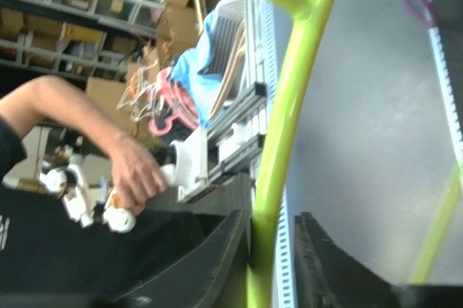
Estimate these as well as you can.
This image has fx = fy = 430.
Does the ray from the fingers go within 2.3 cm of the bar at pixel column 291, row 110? no
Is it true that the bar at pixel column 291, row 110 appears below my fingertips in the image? no
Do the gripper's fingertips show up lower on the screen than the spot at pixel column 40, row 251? no
